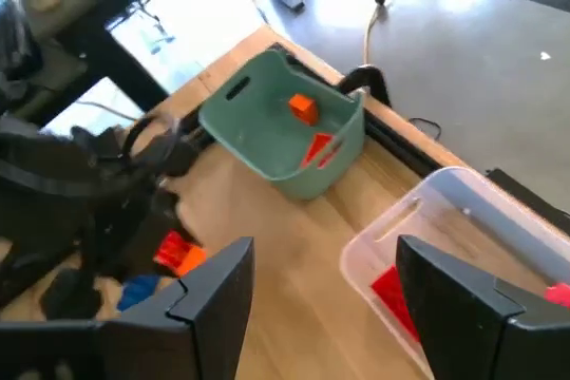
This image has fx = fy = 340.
how far in front of the tool tip is the green bin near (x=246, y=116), along the approach -> 411 mm.
The green bin, left of the hand or right of it? -> Left.
